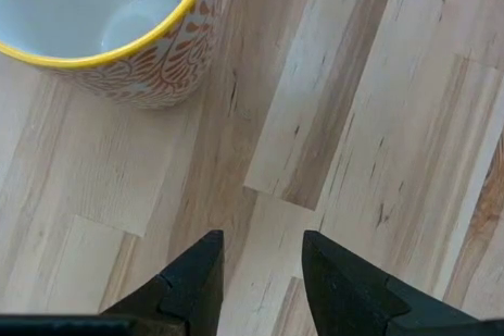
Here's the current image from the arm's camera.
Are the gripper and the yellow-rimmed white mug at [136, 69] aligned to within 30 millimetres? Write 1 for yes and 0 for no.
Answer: 0
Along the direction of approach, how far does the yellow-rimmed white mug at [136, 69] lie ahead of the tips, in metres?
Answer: About 0.021 metres
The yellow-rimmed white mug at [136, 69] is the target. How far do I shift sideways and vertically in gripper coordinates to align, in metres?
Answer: Left by 0.042 metres, up by 0.052 metres
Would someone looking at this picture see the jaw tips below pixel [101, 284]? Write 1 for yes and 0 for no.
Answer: 0
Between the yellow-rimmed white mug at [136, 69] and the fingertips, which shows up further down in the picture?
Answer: The fingertips
